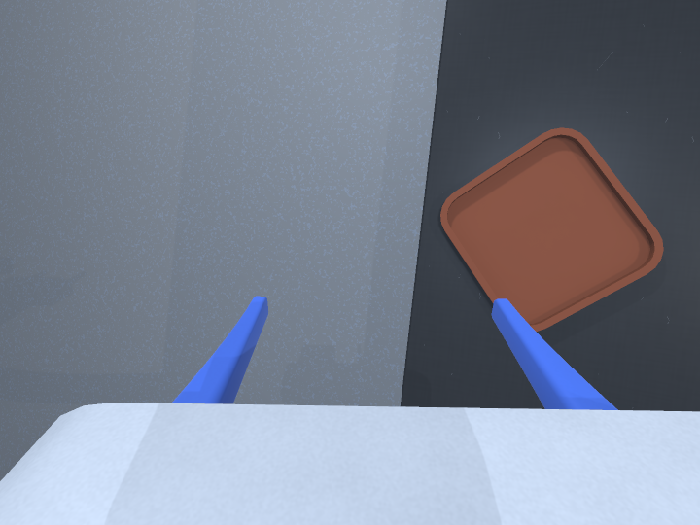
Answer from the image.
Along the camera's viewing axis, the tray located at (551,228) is 1.2 ft out.
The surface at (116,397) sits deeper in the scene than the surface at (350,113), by 0.9 ft.
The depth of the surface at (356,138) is 4.5 ft.
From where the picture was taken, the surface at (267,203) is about 4.9 ft away.
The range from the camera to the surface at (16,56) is 6.0 ft.
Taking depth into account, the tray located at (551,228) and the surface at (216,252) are 4.6 ft apart.
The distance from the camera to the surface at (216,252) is 5.1 ft.
